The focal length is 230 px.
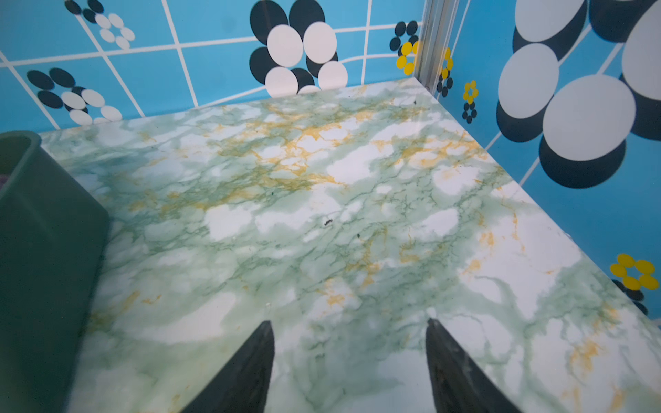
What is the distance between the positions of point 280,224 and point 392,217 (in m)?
0.111

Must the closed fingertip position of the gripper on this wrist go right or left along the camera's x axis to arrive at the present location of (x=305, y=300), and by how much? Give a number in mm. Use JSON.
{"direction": "left", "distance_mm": 33}

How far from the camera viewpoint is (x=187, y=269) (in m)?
0.198

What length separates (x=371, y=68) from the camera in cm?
43.0

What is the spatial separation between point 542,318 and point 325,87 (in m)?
0.425

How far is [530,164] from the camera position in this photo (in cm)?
29.9

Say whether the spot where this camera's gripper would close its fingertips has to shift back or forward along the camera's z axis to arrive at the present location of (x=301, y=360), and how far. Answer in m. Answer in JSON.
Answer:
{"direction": "forward", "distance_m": 0.063}

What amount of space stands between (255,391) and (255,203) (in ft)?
0.613

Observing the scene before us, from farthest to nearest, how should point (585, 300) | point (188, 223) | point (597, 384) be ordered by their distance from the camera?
point (188, 223) > point (585, 300) > point (597, 384)

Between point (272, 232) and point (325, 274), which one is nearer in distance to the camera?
point (325, 274)

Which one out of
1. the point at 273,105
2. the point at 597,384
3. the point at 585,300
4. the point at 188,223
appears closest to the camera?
the point at 597,384

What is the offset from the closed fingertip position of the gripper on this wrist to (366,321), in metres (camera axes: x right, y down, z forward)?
(0.014, 0.034, 0.077)

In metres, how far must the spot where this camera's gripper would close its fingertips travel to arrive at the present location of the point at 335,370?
0.082

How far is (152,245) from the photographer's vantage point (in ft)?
0.697

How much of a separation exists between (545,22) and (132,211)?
484 mm

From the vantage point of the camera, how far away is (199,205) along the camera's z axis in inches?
9.48

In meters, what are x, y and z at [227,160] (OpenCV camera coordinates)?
(-0.149, -0.048, 0.285)

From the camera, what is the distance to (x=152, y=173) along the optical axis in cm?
27.1

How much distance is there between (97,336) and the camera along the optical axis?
0.550 ft

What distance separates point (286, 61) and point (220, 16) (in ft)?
0.335

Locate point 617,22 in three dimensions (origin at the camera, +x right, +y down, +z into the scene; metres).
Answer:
(0.237, -0.149, 0.202)

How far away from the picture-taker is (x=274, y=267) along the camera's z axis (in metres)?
0.198

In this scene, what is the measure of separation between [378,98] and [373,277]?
0.921 ft

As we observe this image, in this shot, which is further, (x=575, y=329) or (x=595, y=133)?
(x=595, y=133)

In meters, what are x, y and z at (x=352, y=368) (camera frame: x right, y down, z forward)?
(0.002, 0.105, 0.154)

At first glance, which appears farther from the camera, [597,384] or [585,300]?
[585,300]

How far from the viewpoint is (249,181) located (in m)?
0.262
